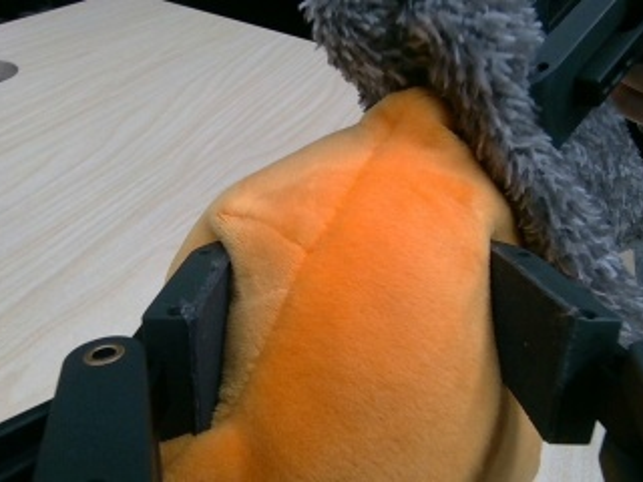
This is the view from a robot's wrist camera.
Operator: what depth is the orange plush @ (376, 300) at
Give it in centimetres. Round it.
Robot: About 8 cm.
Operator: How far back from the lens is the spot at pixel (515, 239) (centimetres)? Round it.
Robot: It's roughly 10 cm from the lens.
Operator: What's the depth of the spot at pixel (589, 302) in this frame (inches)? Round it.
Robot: The camera is 3 in from the spot at pixel (589, 302).
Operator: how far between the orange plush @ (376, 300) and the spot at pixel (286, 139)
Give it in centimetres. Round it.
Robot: Straight line: 28 cm.
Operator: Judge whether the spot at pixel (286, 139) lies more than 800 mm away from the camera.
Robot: no
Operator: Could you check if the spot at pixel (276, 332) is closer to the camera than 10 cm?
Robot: yes
